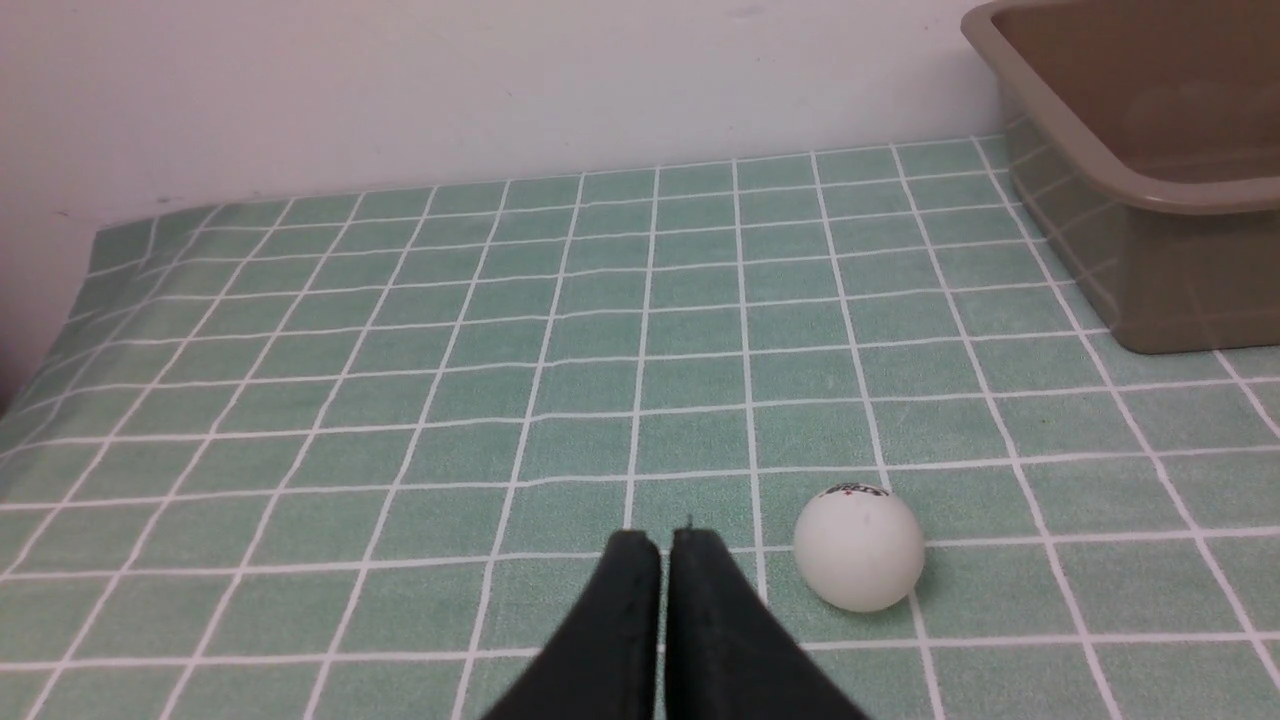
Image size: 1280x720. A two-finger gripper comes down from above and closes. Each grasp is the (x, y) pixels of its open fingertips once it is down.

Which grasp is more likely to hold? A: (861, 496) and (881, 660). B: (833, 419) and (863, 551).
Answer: A

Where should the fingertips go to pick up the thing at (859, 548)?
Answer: [[760, 554], [954, 586]]

